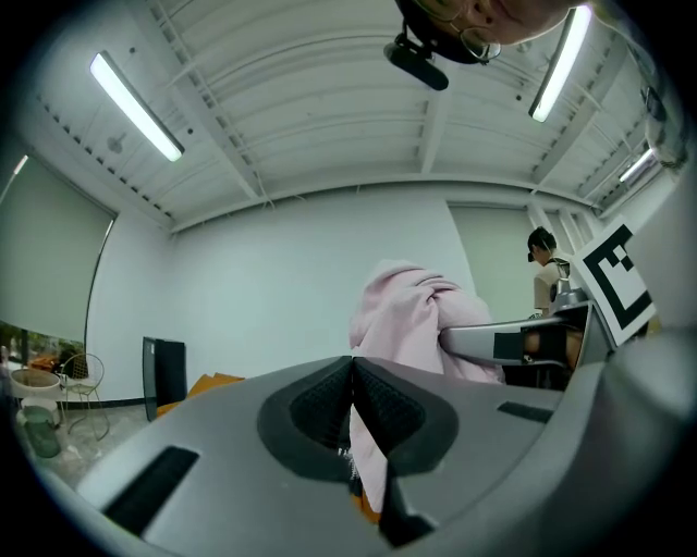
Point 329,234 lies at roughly 59.0 in from the camera.
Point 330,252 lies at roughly 56.8 in from the camera.
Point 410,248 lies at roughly 54.2 in from the camera.
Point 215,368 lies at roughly 47.5 in from the camera.
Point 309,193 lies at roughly 66.2 in from the camera.
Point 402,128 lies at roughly 43.6 in from the camera.
